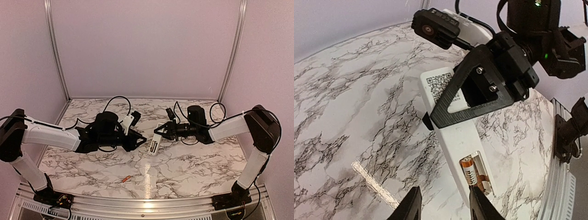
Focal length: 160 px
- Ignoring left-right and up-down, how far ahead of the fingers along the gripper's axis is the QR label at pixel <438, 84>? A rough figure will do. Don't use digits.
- Three inches
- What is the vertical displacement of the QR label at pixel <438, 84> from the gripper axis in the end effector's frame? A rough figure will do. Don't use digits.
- Up by two inches
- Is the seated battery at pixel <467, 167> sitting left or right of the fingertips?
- Right
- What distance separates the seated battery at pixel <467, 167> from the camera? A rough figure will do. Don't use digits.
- Five inches
